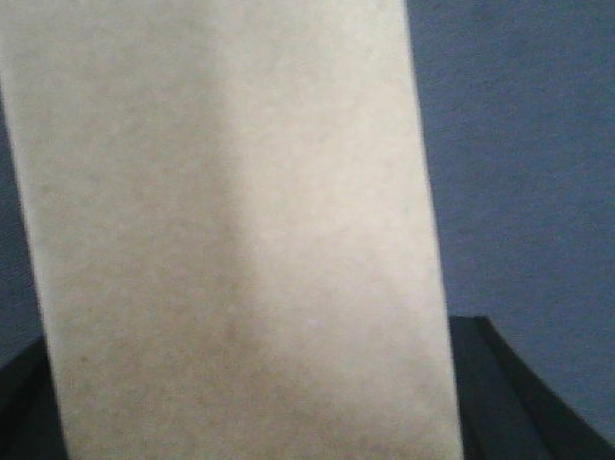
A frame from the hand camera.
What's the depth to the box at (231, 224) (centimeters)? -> I'd say 8.0 centimeters.
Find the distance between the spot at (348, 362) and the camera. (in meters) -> About 0.083 meters from the camera.
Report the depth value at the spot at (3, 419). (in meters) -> 0.080 meters from the camera.
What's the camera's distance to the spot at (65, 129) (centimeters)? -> 7.7 centimeters or so.
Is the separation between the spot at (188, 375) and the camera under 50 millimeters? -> no
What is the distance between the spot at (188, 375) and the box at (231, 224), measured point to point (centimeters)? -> Close to 2.1 centimeters.
